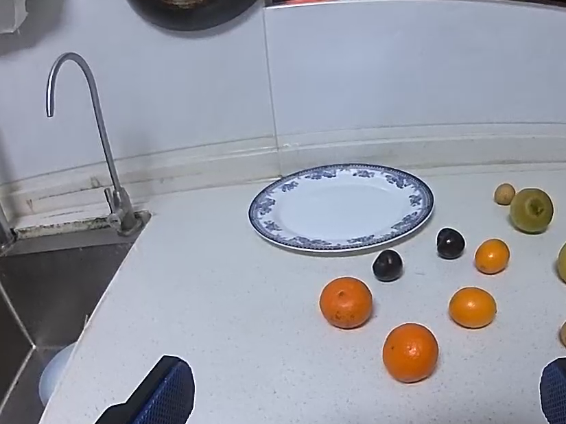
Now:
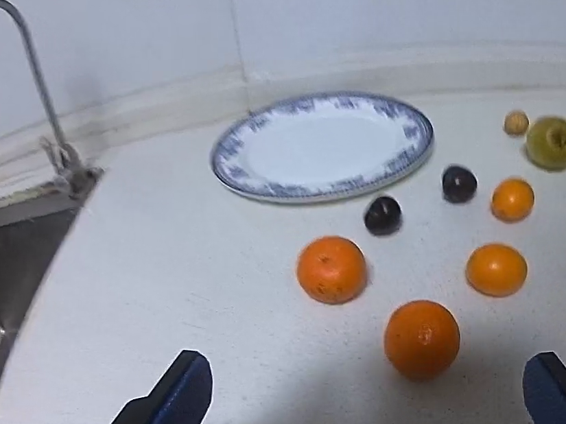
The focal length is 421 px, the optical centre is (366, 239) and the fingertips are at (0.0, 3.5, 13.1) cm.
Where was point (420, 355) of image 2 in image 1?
[407, 364]
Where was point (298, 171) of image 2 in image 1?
[321, 228]
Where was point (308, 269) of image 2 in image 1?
[328, 300]
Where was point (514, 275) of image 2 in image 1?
[486, 312]
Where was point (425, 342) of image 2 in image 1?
[411, 353]
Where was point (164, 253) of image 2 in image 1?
[209, 286]
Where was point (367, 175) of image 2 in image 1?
[377, 234]
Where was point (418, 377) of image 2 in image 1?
[406, 380]
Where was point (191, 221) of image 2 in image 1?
[231, 262]
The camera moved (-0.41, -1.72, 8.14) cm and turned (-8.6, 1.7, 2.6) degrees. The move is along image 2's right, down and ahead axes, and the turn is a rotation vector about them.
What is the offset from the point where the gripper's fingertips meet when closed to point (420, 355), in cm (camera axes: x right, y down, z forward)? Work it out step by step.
In image 1: (407, 364)
Lens distortion: small
With the camera's turn undone = (407, 364) rotated by (8.6, -1.7, -2.6) degrees = (397, 296)
Parallax in y = 296 − 355 = -59 px
Pixels from centre = 296 − 239 = 57 px
Depth = (focal length × move down − pixels from centre × move ahead) ÷ parallax = (421 × (-1.72) − 57 × 8.14) ÷ (-59) = (-724.12 − 463.98) ÷ (-59) = -1188.1 ÷ (-59) = 20.1 cm
Right of the camera ≈ 2.7 cm
Down from the camera ≈ 5.8 cm
Offset = (right, down, depth) − fingertips = (2.7, 5.8, 20.1) − (0.0, 3.5, 13.1) = (2.7, 2.3, 7.0) cm
Would the fingertips close on that exact spot? no
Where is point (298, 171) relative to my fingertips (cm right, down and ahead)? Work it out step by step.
In image 1: (321, 228)
Lens distortion: small
With the camera's turn undone = (321, 228) rotated by (8.6, -1.7, -2.6) degrees = (306, 166)
Parallax in x = 306 − 298 = 8 px, too small to triangulate
Estimated depth ≈ 37.2 cm
Right of the camera ≈ -6.2 cm
Down from the camera ≈ -6.0 cm
Offset = (right, down, depth) − fingertips = (-6.2, -6.0, 37.2) − (0.0, 3.5, 13.1) = (-6.2, -9.5, 24.1) cm
Would the fingertips close on that exact spot? no
